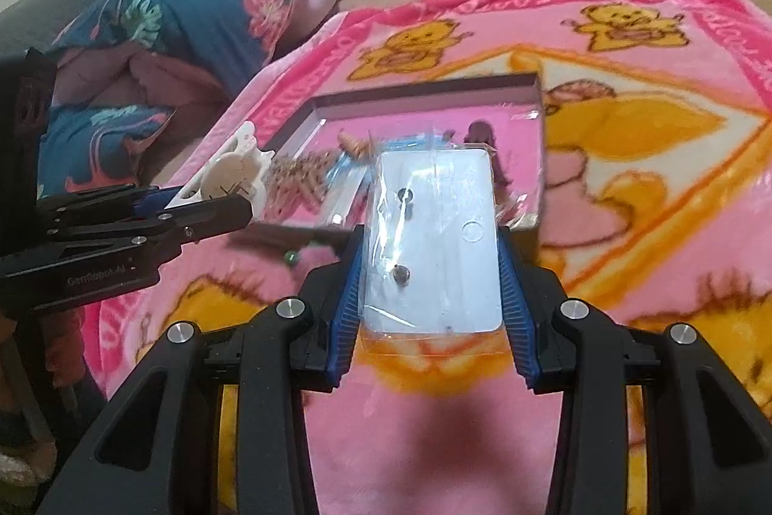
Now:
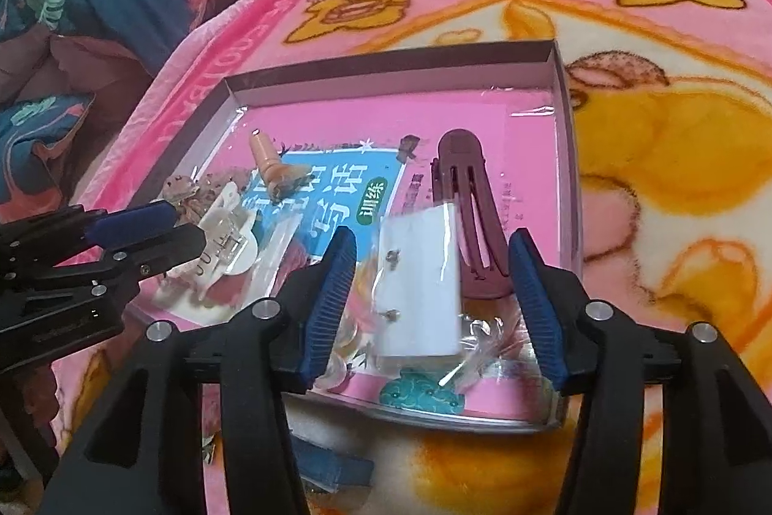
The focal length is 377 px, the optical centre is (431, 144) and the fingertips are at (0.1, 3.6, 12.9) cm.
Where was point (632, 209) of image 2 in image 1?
[583, 159]
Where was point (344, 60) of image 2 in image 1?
[399, 87]
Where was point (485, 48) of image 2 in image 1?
[493, 79]
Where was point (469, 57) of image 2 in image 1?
[481, 85]
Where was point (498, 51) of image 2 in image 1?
[501, 81]
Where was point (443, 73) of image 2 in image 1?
[463, 96]
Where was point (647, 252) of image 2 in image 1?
[592, 179]
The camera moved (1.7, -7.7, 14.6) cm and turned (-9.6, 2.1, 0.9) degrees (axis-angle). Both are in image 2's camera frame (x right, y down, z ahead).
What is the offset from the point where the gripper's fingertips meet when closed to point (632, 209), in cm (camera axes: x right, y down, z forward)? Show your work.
Match in image 1: (583, 159)
Lens distortion: large, but it has little effect on this depth
Corrected for the turn = (583, 159) rotated by (9.6, -2.1, -0.9) degrees = (568, 94)
Shift in y = 94 - 209 = -115 px
Pixels from centre = 94 - 144 = -50 px
Depth = (focal length * move down - pixels from centre * move ahead) / shift = (377 * (-7.7) - (-50) * 14.6) / (-115) = (-2902.9 - (-730)) / (-115) = -2172.9 / (-115) = 18.9 cm
Right of the camera ~ 11.4 cm
Down from the camera ~ 3.7 cm
From the fingertips = (right, down, depth) - fingertips = (11.4, 3.7, 18.9) - (0.1, 3.6, 12.9) = (11.3, 0.1, 6.0) cm
Between the fingers? no
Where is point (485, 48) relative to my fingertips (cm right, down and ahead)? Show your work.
Match in image 1: (493, 79)
Lens distortion: small
Corrected for the turn = (493, 79) rotated by (9.6, -2.1, -0.9) degrees = (480, 11)
Shift in y = 11 - 48 = -37 px
Pixels from centre = 11 - 144 = -133 px
Depth = (focal length * move down - pixels from centre * move ahead) / shift = (377 * (-7.7) - (-133) * 14.6) / (-37) = (-2902.9 - (-1941.8)) / (-37) = -961.1 / (-37) = 26.0 cm
Right of the camera ~ 3.9 cm
Down from the camera ~ -6.8 cm
From the fingertips = (right, down, depth) - fingertips = (3.9, -6.8, 26.0) - (0.1, 3.6, 12.9) = (3.8, -10.4, 13.1) cm
Between the fingers? no
